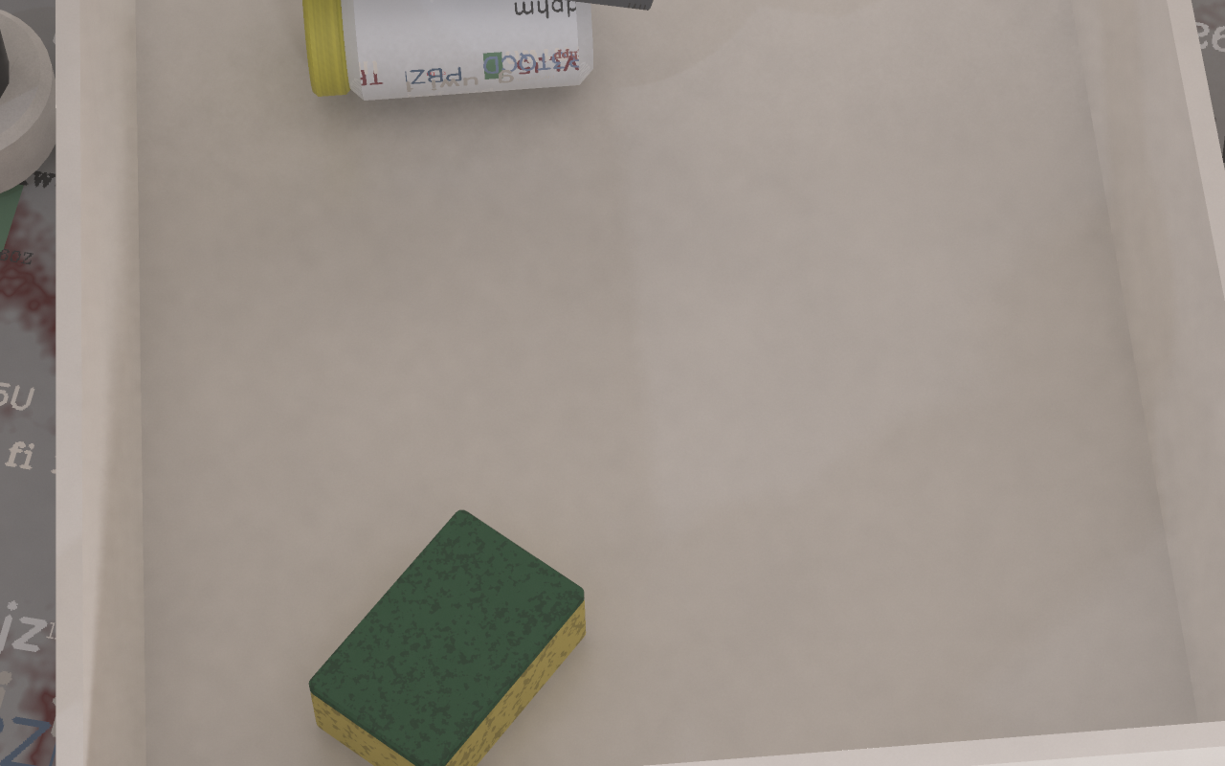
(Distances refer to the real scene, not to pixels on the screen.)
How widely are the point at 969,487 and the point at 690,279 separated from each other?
141 mm

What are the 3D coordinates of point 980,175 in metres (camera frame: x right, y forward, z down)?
(0.146, 1.440, -0.082)

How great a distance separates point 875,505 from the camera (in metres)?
1.36

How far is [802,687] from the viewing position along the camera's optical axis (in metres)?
1.33

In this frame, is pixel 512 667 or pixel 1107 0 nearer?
pixel 512 667

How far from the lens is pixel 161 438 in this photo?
1384 millimetres

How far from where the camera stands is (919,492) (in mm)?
1368

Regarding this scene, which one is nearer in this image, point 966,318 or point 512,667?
point 512,667

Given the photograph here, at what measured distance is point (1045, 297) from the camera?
1.41 metres

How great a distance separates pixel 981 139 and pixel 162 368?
33.8 cm

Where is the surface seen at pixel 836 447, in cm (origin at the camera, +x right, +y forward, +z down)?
(8.5, 137.8, 2.5)

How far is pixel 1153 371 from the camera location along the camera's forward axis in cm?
135.7

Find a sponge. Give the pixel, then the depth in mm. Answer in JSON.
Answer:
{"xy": [450, 651], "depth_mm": 1297}

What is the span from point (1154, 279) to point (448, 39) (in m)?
0.29

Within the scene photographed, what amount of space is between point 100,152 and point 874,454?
31.3 cm

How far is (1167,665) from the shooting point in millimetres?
1330

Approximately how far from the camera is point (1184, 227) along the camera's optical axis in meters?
1.27
